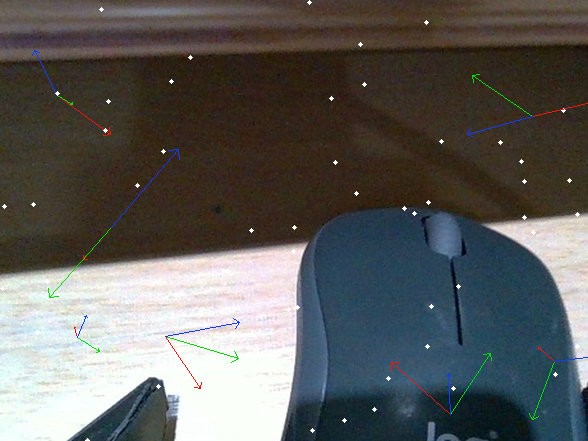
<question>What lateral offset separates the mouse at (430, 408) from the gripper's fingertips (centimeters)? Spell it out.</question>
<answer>Right by one centimetre.</answer>
